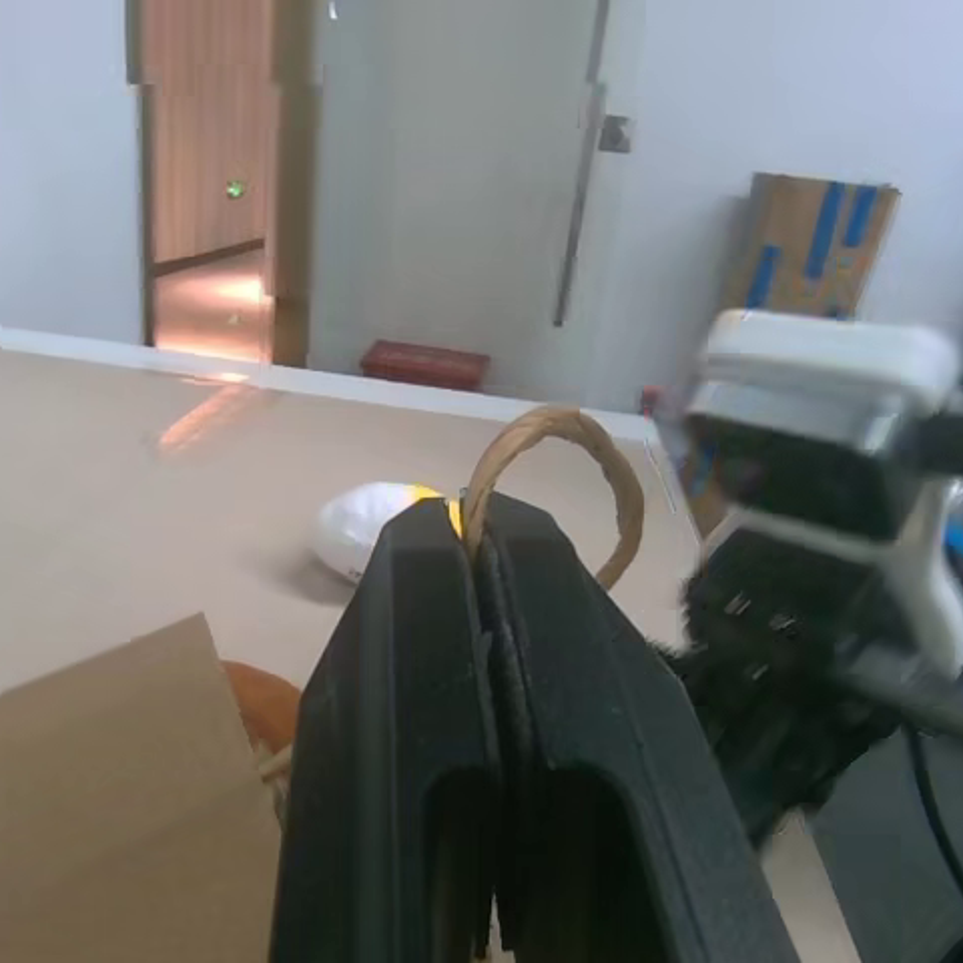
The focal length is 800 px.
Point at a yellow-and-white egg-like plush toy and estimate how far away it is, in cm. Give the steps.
Location: (350, 522)
Edge pixels: (323, 561), (401, 483)
Size in pixels = sqrt((401 - 323)^2 + (561 - 483)^2) = 110 px
True size ≈ 6.1 cm
Distance = focal length * true size / size in pixels = 800 * 6.1 / 110 = 44.4 cm
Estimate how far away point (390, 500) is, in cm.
42.6
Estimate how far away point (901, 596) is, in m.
0.171
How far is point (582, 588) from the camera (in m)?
0.072
